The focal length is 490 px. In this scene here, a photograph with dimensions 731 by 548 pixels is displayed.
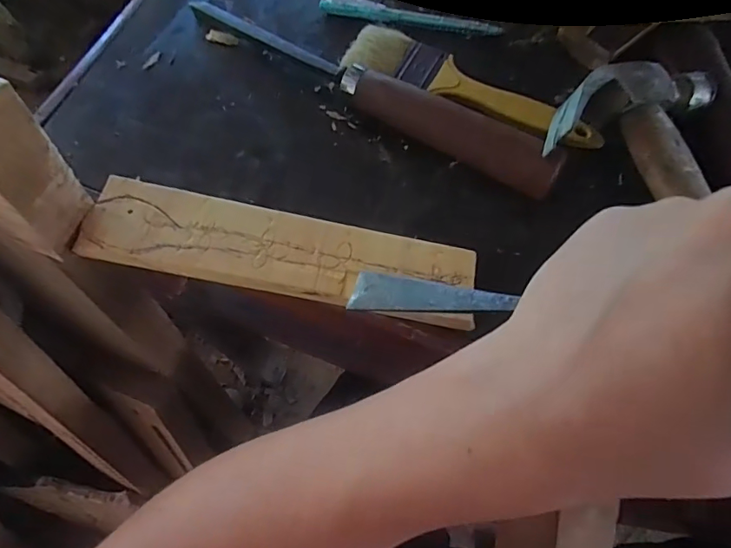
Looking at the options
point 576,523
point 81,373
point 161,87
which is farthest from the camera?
point 81,373

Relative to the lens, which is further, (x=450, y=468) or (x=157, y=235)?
(x=157, y=235)

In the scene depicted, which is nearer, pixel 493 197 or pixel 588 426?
pixel 588 426

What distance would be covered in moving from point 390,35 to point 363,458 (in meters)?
0.294

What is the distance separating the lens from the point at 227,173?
325 millimetres

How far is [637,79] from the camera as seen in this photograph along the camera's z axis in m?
0.279

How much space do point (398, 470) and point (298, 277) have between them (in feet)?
0.472

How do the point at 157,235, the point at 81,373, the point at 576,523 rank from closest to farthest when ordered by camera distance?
the point at 576,523 < the point at 157,235 < the point at 81,373

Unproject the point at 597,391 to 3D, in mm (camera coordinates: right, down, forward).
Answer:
(61, 31, 130)

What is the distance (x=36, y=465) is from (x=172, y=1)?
2.568ft

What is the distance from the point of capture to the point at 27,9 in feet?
4.525

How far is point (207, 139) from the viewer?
338 mm

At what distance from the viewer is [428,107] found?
29.7cm

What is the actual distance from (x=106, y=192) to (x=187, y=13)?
0.172 m

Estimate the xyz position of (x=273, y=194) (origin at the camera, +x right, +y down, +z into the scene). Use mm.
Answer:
(-59, -51, 318)

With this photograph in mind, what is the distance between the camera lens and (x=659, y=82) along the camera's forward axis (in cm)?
28.4

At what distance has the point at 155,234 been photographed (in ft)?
0.947

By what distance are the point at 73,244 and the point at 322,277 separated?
0.155 metres

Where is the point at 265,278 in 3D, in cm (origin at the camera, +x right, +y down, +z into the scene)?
(-5.7, 0.3, 27.8)

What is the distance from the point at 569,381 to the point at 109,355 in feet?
1.597

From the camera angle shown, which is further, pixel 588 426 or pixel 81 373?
pixel 81 373

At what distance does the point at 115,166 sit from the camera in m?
0.332

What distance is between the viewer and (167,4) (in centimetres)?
38.4
